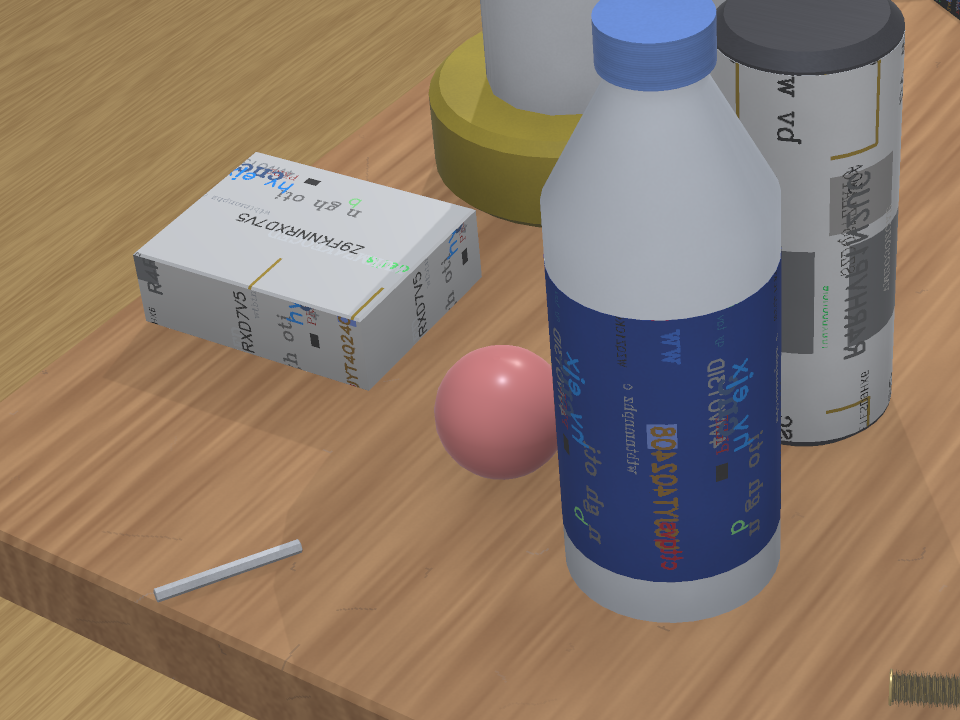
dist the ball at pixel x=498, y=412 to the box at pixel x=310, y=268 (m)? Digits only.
0.104
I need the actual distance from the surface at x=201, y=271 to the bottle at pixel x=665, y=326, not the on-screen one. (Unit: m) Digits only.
0.215
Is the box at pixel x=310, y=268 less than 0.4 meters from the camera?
No.
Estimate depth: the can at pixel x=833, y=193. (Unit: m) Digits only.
0.630
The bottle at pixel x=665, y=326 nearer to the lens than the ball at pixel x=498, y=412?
Yes.
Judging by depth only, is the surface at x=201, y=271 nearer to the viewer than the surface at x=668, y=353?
No.
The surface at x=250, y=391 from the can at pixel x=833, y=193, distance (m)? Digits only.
0.205
